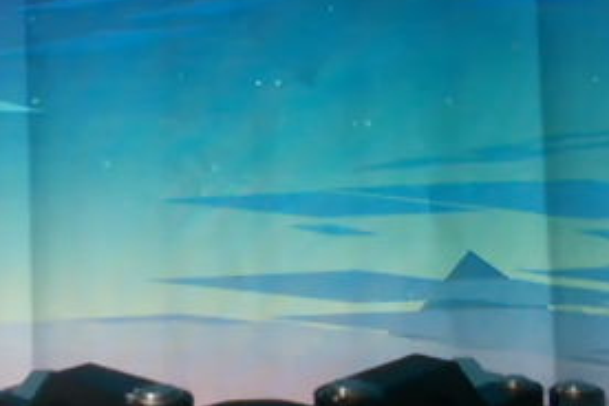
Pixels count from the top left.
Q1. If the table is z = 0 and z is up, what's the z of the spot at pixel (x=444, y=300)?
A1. It's 0 mm up.

